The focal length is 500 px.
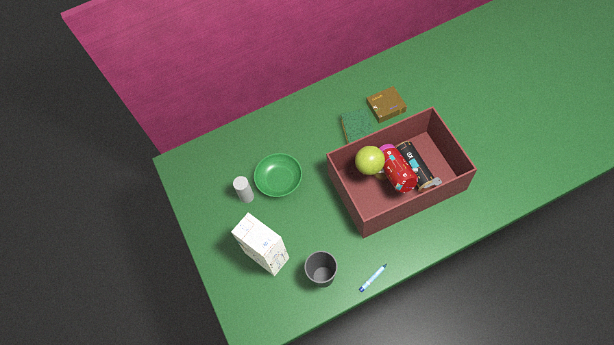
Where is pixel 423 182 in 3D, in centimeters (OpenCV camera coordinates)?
(29.2, 2.5, 125.3)

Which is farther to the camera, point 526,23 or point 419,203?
point 526,23

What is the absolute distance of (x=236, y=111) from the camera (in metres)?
1.76

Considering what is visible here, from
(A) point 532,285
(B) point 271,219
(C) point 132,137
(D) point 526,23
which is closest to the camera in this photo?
(B) point 271,219

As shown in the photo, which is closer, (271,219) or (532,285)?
(271,219)

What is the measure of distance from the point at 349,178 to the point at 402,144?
0.538 ft

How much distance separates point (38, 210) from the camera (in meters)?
2.22

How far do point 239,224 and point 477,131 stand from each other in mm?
699

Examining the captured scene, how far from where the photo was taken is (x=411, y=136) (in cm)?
135.8

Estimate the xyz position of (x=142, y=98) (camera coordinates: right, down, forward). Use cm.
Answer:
(-48.9, -22.2, 149.5)

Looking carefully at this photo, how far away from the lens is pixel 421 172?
4.145 ft

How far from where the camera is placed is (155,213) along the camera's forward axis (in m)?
2.17

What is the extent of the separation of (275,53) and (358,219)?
0.68 meters

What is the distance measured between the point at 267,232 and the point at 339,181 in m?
0.23

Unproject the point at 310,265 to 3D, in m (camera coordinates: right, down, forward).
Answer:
(0.009, 0.219, 1.182)

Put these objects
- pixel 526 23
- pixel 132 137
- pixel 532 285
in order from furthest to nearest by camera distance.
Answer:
pixel 132 137 > pixel 532 285 > pixel 526 23

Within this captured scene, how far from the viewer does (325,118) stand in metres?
1.42

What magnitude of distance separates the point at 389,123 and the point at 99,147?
1.52 m

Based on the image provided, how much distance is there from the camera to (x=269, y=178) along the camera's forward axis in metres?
1.35

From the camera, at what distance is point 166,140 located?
1.72 m

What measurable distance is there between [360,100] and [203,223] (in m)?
0.56

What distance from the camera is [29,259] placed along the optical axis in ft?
6.97

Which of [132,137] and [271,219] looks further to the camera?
[132,137]
